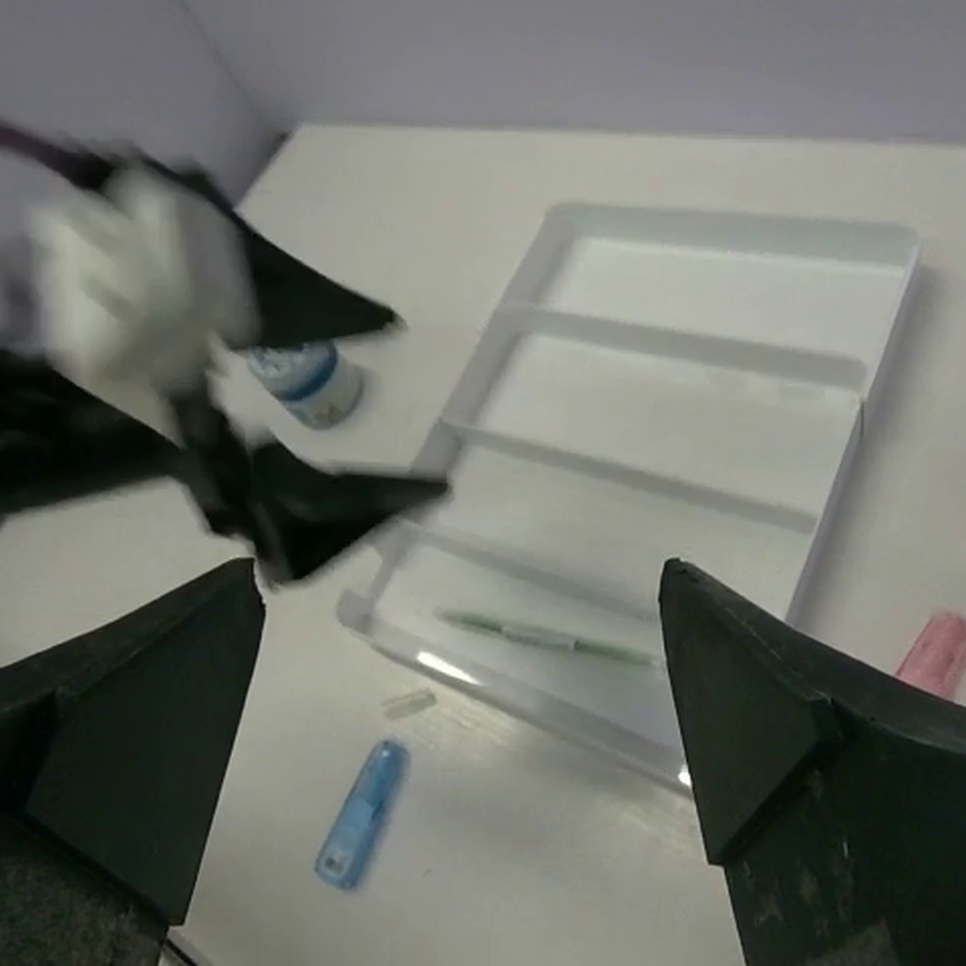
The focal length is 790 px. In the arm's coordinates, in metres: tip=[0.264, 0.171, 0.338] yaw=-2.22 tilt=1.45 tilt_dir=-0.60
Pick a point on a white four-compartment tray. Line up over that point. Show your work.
White four-compartment tray: at (661, 397)
Spot straight below the gripper: (719, 834)
Error right in the image ≈ 0.003 m
Error up in the image ≈ 0.272 m
Image right, in the arm's axes = (cos(yaw), sin(yaw)) = (cos(-2.22), sin(-2.22)) = (-0.605, -0.797)
Image up, in the arm's axes = (-sin(yaw), cos(yaw)) = (0.797, -0.605)
Move = error right · image right + error up · image up = 0.003 · (-0.605, -0.797) + 0.272 · (0.797, -0.605) = (0.215, -0.167) m
New position = tip + move = (0.264, 0.171) + (0.215, -0.167) = (0.479, 0.004) m
Length of the move = √(0.215² + (-0.167)²) = 0.272 m
Lined up before the move (within 0.02 m)? 0.272 ≥ 0.02, so no
